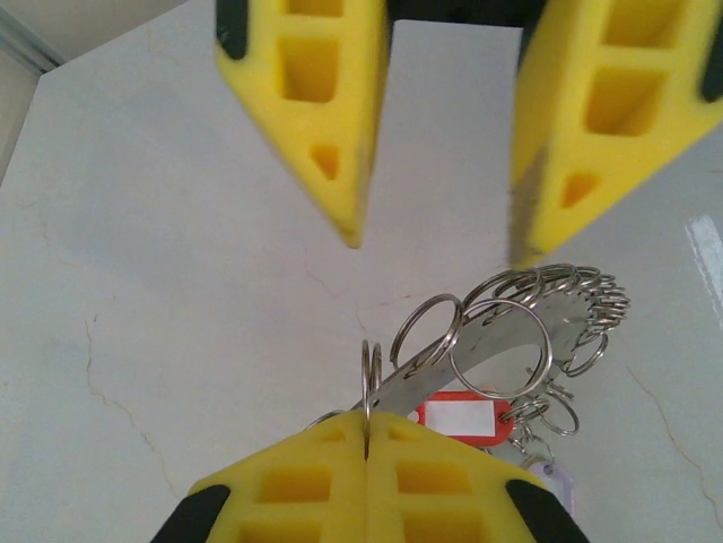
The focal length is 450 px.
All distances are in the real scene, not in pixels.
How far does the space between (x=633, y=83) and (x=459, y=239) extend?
0.210 m

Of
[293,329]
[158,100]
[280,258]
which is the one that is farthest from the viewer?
[158,100]

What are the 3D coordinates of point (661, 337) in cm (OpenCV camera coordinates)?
(14.6, 3.3, 21.5)

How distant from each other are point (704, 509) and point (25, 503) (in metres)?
0.433

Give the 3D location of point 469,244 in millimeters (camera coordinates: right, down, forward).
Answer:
(66, -16, 273)

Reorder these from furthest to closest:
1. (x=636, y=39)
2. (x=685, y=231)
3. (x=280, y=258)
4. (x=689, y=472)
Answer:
1. (x=280, y=258)
2. (x=685, y=231)
3. (x=689, y=472)
4. (x=636, y=39)

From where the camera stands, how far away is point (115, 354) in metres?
0.357

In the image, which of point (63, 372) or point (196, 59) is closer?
point (63, 372)

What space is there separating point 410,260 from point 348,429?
0.208 m

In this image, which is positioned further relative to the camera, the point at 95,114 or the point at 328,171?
the point at 95,114

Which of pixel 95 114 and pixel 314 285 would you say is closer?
pixel 314 285

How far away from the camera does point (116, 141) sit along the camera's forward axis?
18.90 inches

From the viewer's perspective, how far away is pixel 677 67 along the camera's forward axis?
2.59 inches

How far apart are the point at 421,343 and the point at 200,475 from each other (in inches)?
6.60

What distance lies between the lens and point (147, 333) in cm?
35.2

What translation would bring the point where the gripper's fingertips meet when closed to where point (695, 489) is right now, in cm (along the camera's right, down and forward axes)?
(14.2, 5.9, 9.6)

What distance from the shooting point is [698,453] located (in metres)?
0.193

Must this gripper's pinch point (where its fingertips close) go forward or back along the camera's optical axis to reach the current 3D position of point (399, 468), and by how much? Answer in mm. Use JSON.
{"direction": "back", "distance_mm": 24}

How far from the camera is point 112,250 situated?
1.345 ft

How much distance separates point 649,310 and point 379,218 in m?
0.167

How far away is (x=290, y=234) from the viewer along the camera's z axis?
1.091 ft

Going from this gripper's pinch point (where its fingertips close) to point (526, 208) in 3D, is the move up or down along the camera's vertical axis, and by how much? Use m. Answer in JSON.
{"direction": "up", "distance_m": 0.046}

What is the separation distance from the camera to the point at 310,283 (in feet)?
1.013

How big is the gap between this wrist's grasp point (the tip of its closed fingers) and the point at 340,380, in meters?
0.183

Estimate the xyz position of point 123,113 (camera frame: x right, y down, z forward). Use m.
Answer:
(-0.269, -0.177, 0.498)

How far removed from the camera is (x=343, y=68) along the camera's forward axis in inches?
2.83

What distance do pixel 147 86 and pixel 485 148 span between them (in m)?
0.405
